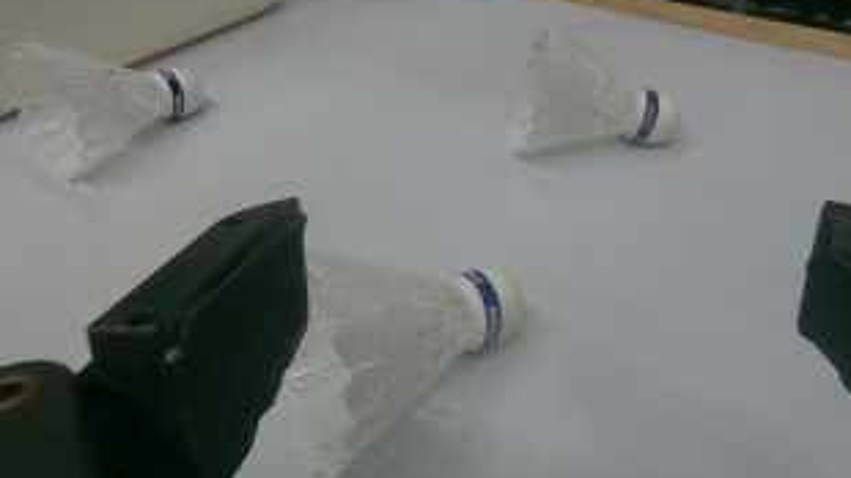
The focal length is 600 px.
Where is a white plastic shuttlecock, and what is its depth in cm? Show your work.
Location: (91, 103)
Opposite edges: (89, 170), (108, 65)
Span in pixels = sqrt((108 - 89)**2 + (170 - 65)**2) = 107 px
True span ~ 5.1 cm
Distance = focal length * true span / span in pixels = 600 * 5.1 / 107 = 28.6 cm
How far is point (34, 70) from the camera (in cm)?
26.7
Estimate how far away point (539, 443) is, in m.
0.184
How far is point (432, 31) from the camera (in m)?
0.421
